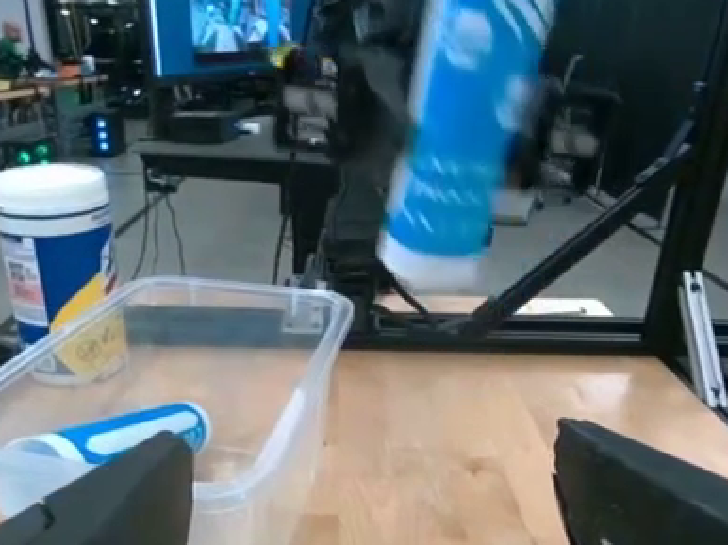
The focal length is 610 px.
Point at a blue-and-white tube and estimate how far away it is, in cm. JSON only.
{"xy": [485, 27], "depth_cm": 23.9}
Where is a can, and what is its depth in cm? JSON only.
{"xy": [53, 195], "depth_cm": 55.9}
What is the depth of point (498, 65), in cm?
24.5
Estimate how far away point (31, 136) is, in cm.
459.0
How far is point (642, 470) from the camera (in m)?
0.08
